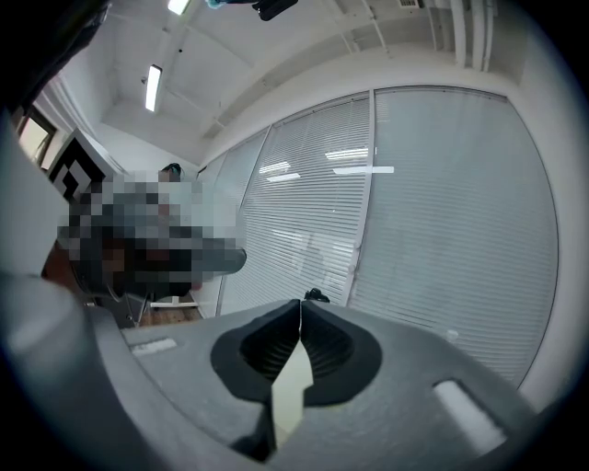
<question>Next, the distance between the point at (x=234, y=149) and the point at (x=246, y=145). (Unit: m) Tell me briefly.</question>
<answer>About 0.44 m.</answer>
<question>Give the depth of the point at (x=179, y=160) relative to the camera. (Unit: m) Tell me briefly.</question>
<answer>3.12 m or so.</answer>
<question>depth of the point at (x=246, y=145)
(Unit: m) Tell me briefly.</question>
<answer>About 1.75 m from the camera.</answer>
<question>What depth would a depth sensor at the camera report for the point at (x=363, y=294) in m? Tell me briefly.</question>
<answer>0.55 m, roughly.</answer>
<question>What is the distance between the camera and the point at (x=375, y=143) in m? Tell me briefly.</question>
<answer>Maybe 0.67 m.</answer>
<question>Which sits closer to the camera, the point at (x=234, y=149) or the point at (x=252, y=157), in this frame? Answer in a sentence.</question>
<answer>The point at (x=252, y=157) is in front.</answer>
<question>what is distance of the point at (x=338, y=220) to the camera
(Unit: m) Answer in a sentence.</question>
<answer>It's about 0.71 m away.</answer>
